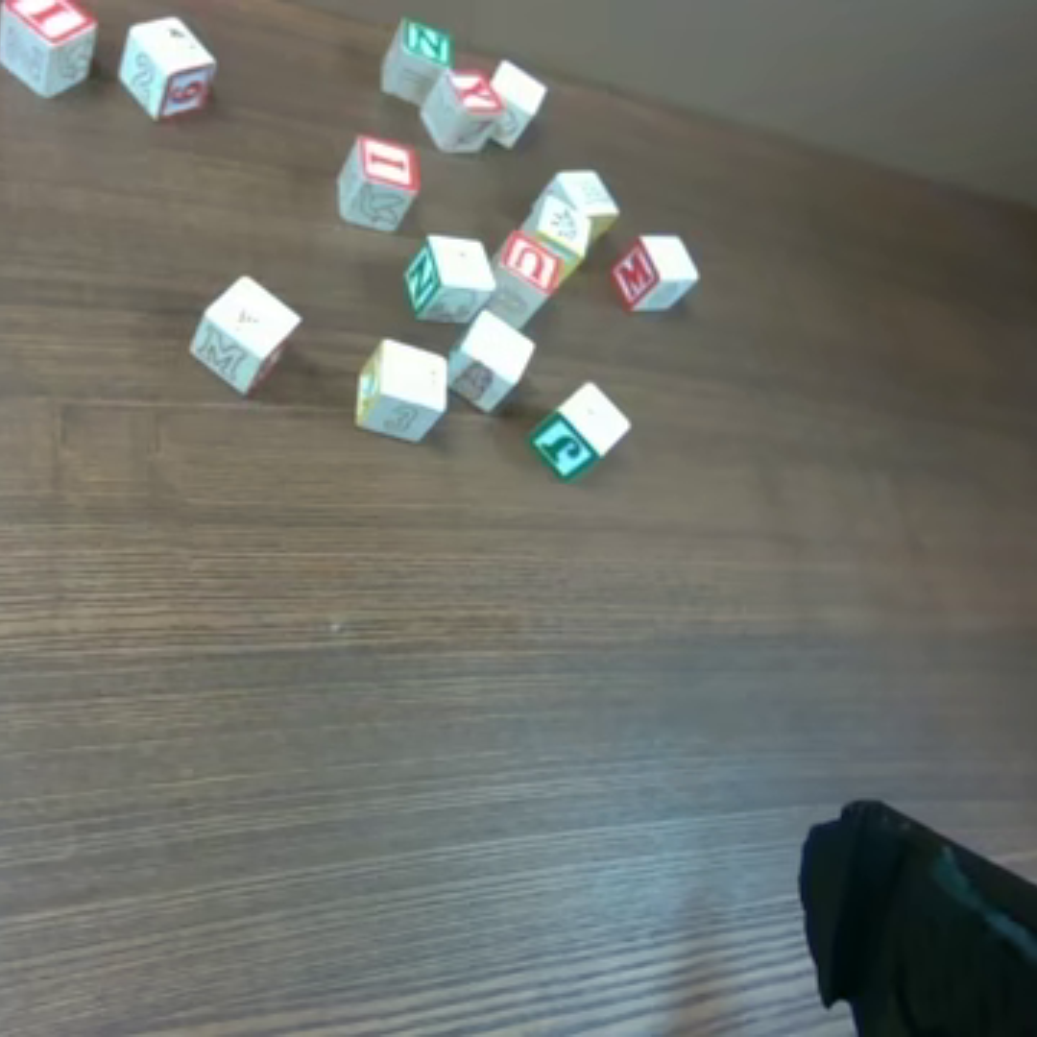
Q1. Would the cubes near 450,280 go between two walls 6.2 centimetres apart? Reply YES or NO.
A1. YES

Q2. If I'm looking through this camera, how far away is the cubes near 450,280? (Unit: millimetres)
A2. 432 millimetres

